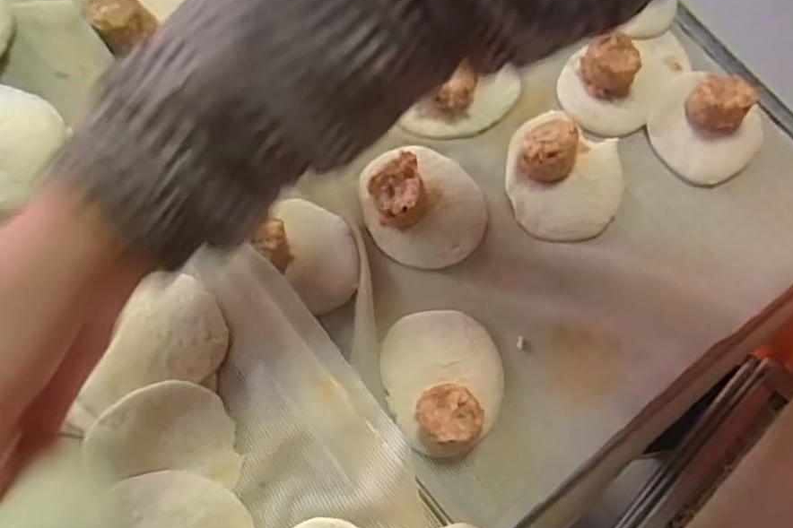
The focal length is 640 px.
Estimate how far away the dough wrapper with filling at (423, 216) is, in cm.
44.5
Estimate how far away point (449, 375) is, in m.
0.41
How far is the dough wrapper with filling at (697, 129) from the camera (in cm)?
46.2
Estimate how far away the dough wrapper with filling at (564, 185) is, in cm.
45.4
